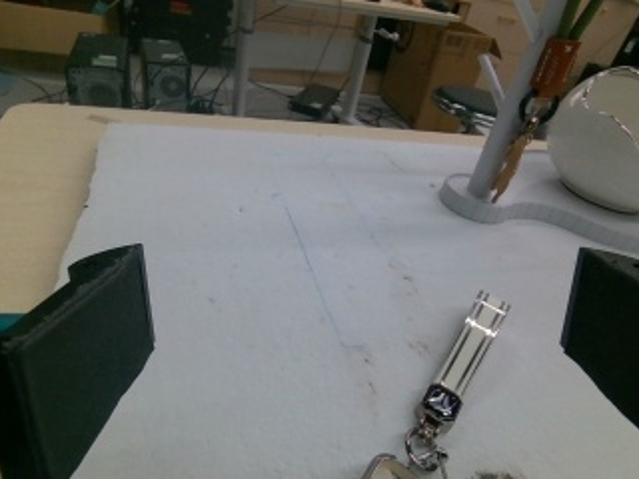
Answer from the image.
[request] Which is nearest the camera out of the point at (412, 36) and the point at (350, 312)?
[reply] The point at (350, 312).
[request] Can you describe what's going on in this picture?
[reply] Two dark gripper fingers reach in over a wooden table covered with a white sheet, where a keychain with a shiny metal and pale strap lies. At the right, a grey stand with a hanging brown tag sits beside a glossy, rounded white object. Behind the table are black speaker-like boxes, a cardboard box, cables and table legs.
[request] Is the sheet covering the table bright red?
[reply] No, the sheet is white.
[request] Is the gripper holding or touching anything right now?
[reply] No, its fingers are open and nothing is between them in their grip.
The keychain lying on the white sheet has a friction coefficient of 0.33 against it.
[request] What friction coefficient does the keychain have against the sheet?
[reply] 0.33
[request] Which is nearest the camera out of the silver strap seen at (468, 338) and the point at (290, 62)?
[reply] The silver strap seen at (468, 338).
